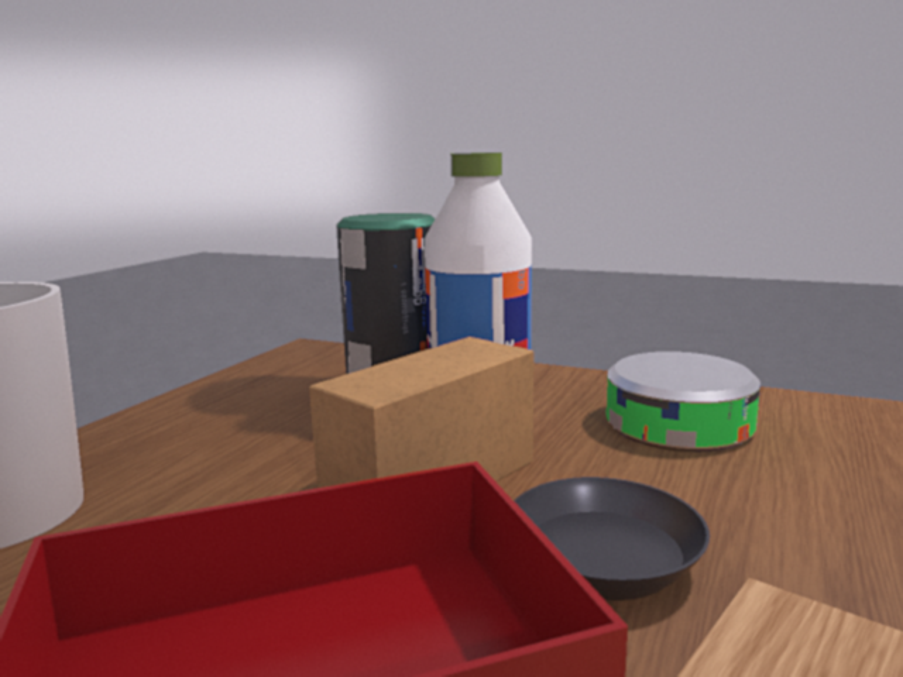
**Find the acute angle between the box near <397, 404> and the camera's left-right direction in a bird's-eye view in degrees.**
47 deg

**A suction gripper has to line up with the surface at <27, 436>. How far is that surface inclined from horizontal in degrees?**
87 deg

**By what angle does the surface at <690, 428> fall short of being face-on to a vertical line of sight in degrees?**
90 deg

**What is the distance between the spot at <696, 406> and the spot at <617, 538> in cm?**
11.0 centimetres

